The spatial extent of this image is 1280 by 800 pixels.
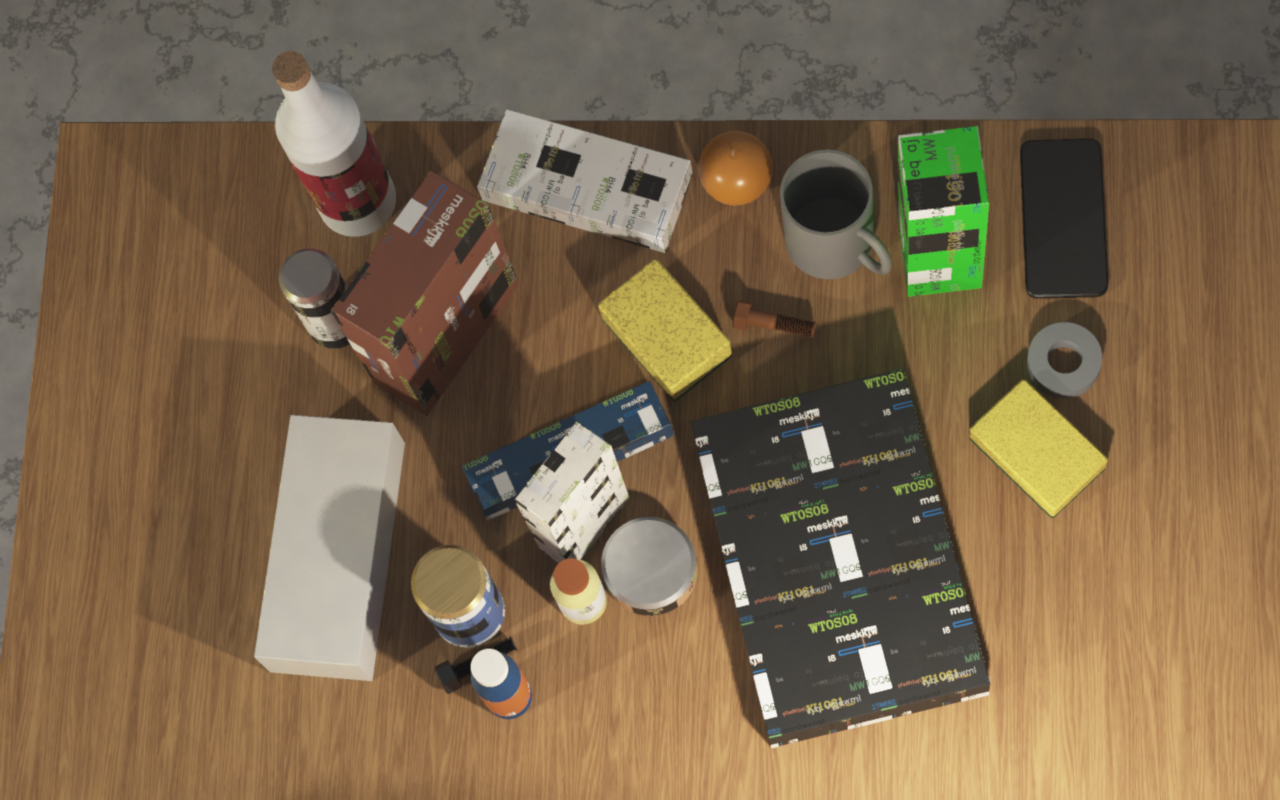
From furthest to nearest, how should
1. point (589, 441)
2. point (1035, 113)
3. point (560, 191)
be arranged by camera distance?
point (1035, 113), point (560, 191), point (589, 441)

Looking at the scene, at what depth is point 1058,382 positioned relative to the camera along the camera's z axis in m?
2.425

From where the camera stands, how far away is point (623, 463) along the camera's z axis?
2.459 meters

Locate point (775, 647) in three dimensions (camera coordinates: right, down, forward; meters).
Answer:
(0.119, 0.217, 2.343)

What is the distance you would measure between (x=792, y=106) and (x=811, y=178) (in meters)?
1.099

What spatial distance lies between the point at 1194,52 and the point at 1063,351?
46.88 inches

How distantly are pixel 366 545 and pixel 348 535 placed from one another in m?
0.019

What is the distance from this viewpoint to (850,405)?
2.404 metres

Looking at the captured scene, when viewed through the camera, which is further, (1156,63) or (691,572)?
(1156,63)

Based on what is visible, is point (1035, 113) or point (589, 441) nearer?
point (589, 441)

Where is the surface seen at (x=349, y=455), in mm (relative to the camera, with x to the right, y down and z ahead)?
(-262, 50, 2415)

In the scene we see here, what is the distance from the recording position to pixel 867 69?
3.553 m

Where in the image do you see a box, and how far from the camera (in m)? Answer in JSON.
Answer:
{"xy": [942, 210], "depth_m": 2.285}

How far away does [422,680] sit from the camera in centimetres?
241.4

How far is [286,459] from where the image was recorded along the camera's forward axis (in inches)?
95.26

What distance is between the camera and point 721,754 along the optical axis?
2.369m

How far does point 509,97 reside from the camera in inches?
141.25

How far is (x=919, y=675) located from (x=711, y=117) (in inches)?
54.36
